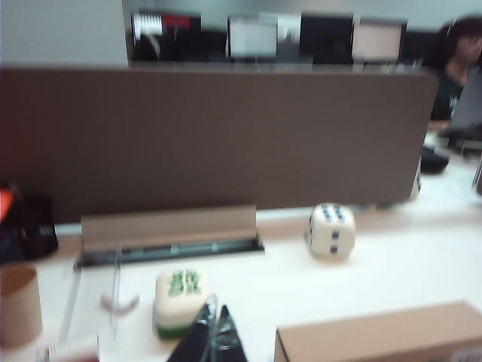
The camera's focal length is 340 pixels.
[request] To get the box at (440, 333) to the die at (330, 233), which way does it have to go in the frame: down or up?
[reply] up
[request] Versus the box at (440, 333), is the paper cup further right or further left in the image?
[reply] left
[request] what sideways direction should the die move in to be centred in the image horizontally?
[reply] left
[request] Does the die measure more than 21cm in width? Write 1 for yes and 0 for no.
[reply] 0
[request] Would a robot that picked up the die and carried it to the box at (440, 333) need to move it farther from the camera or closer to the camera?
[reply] closer
